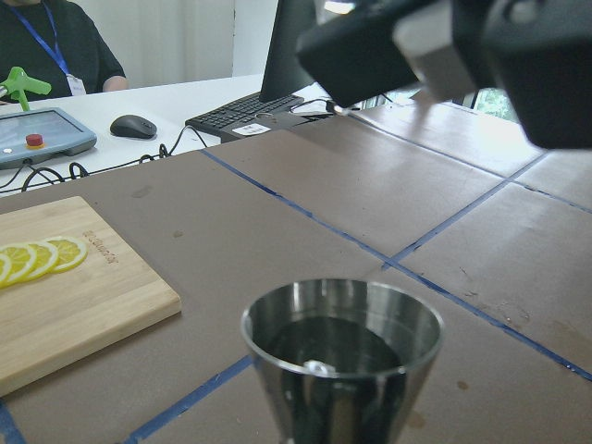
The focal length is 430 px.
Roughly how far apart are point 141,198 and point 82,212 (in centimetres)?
8.9

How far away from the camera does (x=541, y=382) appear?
15.32 inches

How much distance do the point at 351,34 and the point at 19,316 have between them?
359 mm

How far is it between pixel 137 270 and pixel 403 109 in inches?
34.33

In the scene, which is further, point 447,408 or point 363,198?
point 363,198

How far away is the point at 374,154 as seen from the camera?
2.689 feet

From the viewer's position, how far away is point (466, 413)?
0.353 meters

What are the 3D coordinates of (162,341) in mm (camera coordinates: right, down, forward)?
(-119, 104, 381)

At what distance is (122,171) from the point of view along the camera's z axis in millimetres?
643

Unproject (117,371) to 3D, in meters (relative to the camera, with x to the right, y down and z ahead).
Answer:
(-0.146, 0.120, 0.349)

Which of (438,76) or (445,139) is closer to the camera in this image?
(438,76)

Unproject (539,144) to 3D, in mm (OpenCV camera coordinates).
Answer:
(72, -24, 127)

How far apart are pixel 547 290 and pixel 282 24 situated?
0.653 m

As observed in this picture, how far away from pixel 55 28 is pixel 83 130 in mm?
732

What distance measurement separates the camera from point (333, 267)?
19.79 inches

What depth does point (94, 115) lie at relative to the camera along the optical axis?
110.6cm

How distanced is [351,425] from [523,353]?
39.2 centimetres

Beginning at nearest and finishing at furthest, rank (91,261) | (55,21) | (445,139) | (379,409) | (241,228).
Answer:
(379,409)
(91,261)
(241,228)
(445,139)
(55,21)

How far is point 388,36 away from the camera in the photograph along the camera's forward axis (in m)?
0.152

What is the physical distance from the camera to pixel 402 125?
0.996 meters

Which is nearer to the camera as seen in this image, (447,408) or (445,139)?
(447,408)

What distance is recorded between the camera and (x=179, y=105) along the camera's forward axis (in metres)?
1.238

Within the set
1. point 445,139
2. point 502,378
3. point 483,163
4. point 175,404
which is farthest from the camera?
point 445,139
